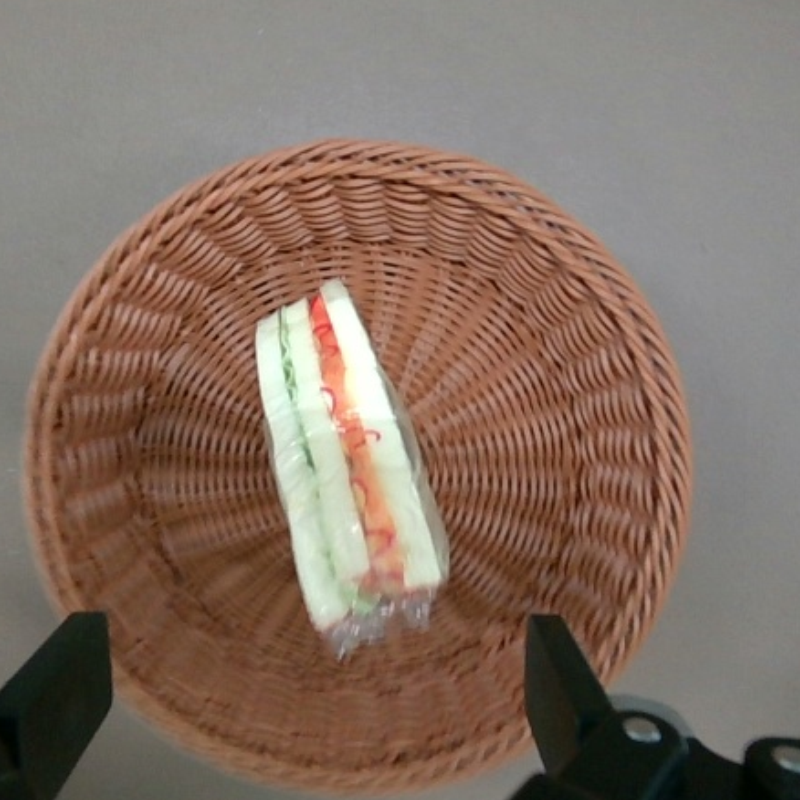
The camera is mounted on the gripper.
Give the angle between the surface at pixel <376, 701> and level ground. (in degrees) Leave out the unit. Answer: 47
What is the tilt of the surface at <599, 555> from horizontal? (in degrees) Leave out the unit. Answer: 64
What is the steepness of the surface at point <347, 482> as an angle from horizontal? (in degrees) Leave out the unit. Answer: 23
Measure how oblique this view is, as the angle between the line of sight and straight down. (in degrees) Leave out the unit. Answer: 7
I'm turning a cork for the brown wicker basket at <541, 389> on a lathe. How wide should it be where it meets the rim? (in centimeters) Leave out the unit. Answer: 27.3
